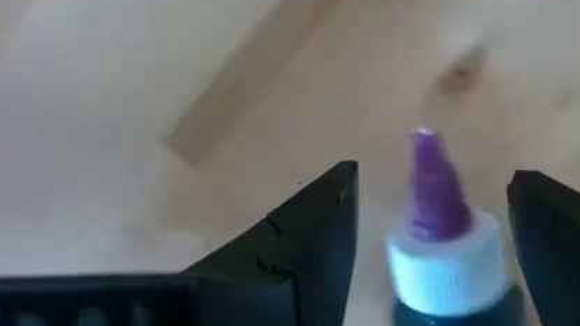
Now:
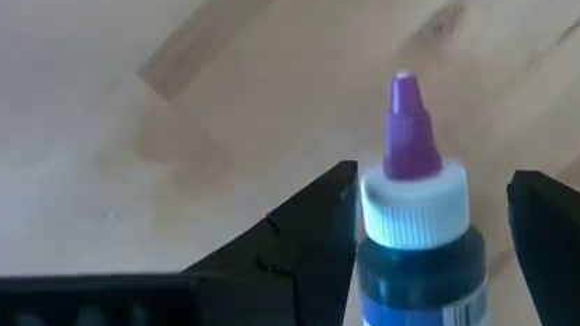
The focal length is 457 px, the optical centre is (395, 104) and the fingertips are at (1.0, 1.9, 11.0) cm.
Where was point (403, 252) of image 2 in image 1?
[438, 317]
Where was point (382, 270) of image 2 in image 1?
out of view
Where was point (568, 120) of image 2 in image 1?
out of view
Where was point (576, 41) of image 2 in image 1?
out of view
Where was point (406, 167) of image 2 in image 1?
[434, 228]
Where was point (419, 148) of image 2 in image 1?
[446, 208]
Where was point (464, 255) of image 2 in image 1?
[500, 319]
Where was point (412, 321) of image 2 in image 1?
out of view
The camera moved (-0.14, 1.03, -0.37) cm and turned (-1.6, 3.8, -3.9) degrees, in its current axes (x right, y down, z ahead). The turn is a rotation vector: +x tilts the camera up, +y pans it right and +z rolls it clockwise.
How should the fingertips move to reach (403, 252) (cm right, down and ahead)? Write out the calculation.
Same point in image 1: (438, 317)
Lens distortion: small
Without the rotation = (438, 317) rotated by (1.6, -3.8, 3.9) degrees = (393, 302)
Parallax in y = 302 - 252 = 50 px
Pixels from centre = 302 - 104 = 198 px
Depth = (focal length · move down - pixels from centre · move ahead) / parallax = (457 · 1.03 - 198 · (-0.37)) / 50 = (470.71 - (-73.26)) / 50 = 543.97 / 50 = 10.9 cm
Right of the camera = (x - centre x) · depth / focal length = (403 - 395) · 10.9 / 457 = 0.2 cm
Down from the camera = (y - centre y) · depth / focal length = (252 - 104) · 10.9 / 457 = 3.5 cm
From the fingertips = (right, down, depth) - fingertips = (0.2, 3.5, 10.9) - (1.0, 1.9, 11.0) = (-0.8, 1.6, -0.1) cm
Between the fingers? maybe
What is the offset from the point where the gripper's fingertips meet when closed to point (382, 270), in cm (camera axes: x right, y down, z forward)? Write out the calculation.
Same point in image 1: out of view, so can't triangulate
Depth ≈ 10.2 cm
Right of the camera = (x - centre x) · depth / focal length = (382 - 395) · 10.2 / 457 = -0.3 cm
Down from the camera = (y - centre y) · depth / focal length = (270 - 104) · 10.2 / 457 = 3.7 cm
From the fingertips = (right, down, depth) - fingertips = (-0.3, 3.7, 10.2) - (1.0, 1.9, 11.0) = (-1.3, 1.8, -0.8) cm
Between the fingers? maybe
